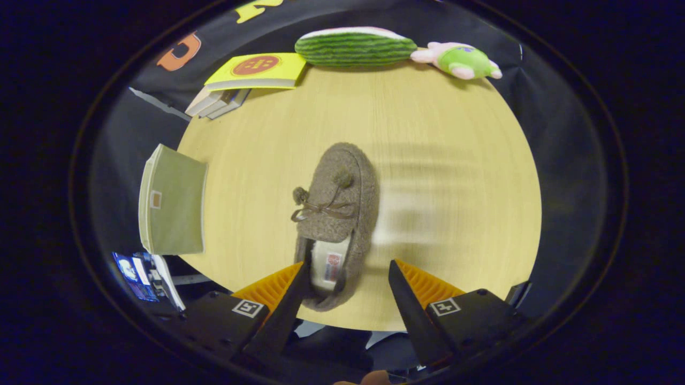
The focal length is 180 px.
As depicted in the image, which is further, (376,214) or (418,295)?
(376,214)

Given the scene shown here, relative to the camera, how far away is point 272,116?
339 millimetres

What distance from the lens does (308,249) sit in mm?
201

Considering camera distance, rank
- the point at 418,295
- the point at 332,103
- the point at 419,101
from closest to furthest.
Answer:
the point at 418,295 → the point at 419,101 → the point at 332,103

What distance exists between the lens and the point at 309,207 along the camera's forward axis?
180mm

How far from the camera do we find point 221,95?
1.015ft

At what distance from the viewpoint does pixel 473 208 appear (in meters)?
0.215

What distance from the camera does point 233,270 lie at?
28.7cm

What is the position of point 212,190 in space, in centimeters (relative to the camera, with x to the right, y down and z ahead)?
(-33.7, -2.5, 33.9)

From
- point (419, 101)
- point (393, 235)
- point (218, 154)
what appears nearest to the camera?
point (393, 235)

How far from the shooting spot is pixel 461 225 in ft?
0.706

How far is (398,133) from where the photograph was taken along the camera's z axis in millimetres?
266

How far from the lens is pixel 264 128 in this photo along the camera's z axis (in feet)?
1.100

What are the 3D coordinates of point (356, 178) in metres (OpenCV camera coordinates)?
(0.010, -0.027, 0.197)

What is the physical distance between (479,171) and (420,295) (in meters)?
0.246

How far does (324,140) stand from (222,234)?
312 millimetres

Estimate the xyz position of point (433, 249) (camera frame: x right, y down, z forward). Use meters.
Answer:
(0.120, 0.081, 0.218)

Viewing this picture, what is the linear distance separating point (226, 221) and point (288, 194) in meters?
0.173

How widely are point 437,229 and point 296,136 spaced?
0.308 meters

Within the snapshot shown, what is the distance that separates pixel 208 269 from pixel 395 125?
561 mm

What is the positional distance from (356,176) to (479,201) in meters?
0.196

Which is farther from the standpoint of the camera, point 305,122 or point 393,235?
point 305,122
